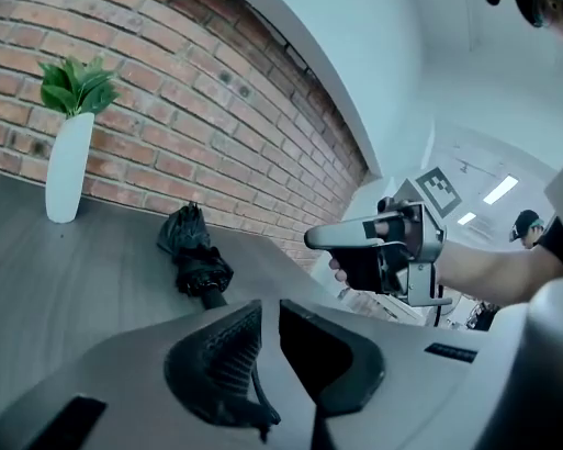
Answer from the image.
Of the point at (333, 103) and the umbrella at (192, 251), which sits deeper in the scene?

the point at (333, 103)

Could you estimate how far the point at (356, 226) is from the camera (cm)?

15.3 cm

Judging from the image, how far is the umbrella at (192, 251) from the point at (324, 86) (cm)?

73.2 cm

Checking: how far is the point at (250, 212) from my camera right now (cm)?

66.2 cm

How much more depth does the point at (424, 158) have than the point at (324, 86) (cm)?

41.2 cm

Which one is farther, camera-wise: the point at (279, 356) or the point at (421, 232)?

the point at (279, 356)

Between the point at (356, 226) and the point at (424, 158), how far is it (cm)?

133.6 cm

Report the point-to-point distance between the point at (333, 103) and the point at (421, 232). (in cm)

79.9 cm

